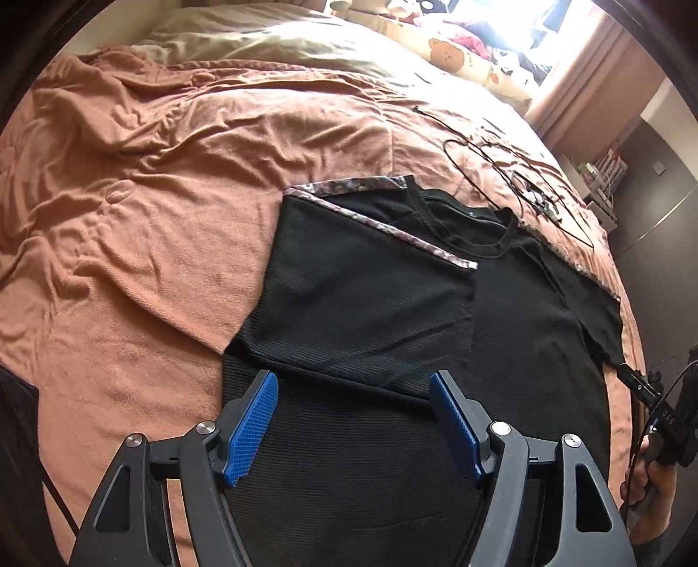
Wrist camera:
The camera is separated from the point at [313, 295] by 24 centimetres.
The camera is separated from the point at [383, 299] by 26 centimetres.
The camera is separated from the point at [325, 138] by 34 centimetres.
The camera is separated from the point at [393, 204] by 33 centimetres.
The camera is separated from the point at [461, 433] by 7 centimetres.
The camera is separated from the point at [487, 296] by 30 centimetres.
